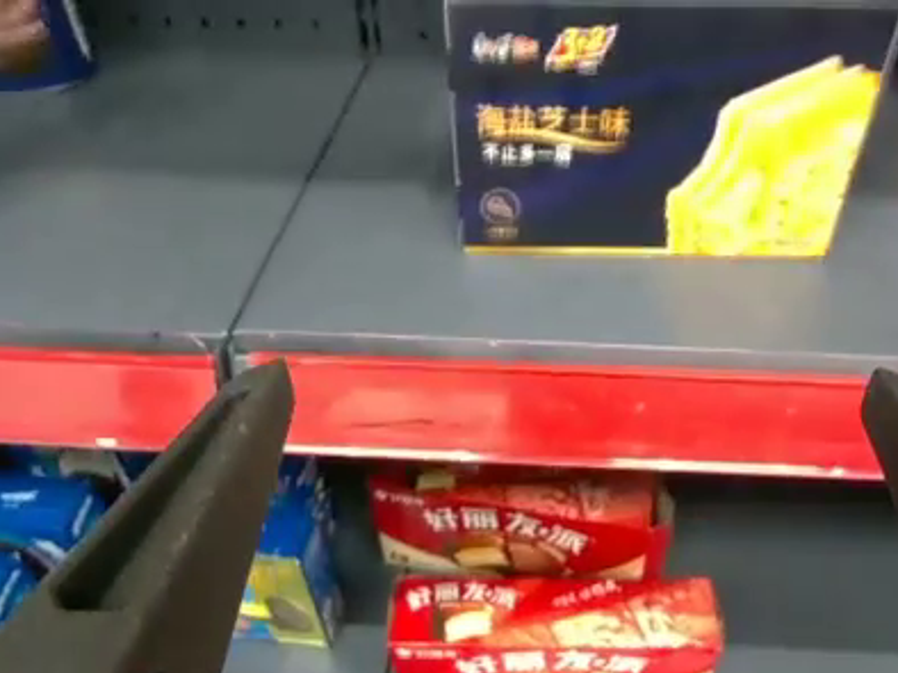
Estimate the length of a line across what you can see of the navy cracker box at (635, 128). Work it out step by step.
Physical size ≈ 15.4 cm
Endpoints: (454, 128), (867, 128)
Apparent size = 867 − 454 = 413 px
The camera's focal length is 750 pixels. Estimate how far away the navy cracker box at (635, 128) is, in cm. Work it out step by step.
Distance from the camera = focal length × physical size / apparent size = 750 × 15.4 / 413 = 28.0 cm
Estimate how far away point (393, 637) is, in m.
0.51
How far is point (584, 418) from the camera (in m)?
0.28
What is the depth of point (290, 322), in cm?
28.5
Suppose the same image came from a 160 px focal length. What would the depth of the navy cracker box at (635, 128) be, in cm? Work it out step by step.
Distance from the camera = focal length × physical size / apparent size = 160 × 15.4 / 413 = 6.0 cm
